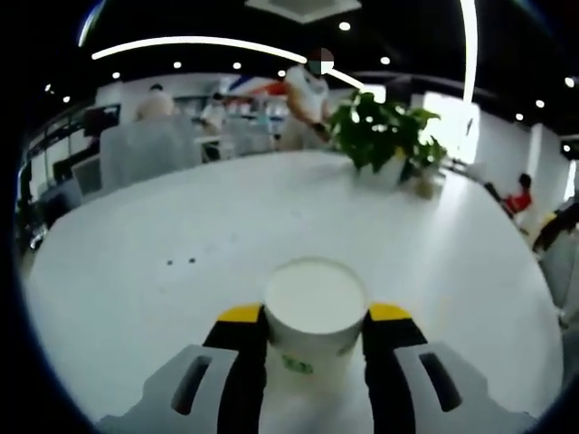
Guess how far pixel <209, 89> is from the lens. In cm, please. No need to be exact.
The camera is 327 cm from pixel <209, 89>.

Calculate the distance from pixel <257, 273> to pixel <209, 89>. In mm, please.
Close to 4955 mm.

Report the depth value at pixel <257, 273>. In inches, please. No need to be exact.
I'd say 8 in.

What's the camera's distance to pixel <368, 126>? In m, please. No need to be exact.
Roughly 0.46 m from the viewpoint.

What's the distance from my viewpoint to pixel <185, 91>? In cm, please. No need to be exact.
Depth: 289 cm.

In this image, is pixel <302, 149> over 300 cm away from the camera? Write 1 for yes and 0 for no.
0

